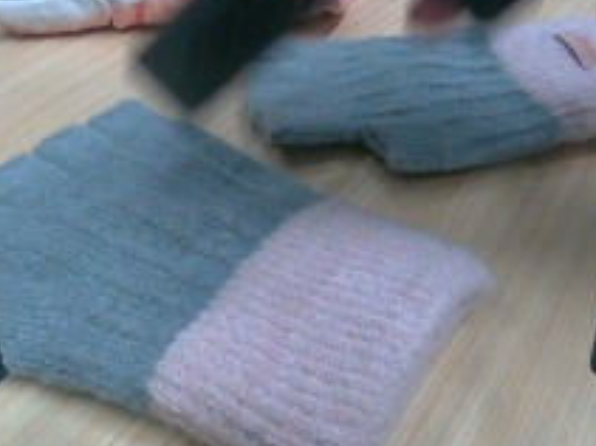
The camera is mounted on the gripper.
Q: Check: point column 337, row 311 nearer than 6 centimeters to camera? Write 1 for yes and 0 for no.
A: 0
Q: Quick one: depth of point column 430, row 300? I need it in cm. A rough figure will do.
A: ~15 centimeters
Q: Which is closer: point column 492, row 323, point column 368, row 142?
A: Point column 492, row 323
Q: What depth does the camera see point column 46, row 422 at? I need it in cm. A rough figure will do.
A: ~14 centimeters
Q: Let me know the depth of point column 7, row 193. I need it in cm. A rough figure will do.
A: ~19 centimeters
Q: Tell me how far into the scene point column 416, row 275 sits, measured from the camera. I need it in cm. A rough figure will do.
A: ~15 centimeters
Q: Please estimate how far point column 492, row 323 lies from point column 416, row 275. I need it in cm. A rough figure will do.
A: ~3 centimeters
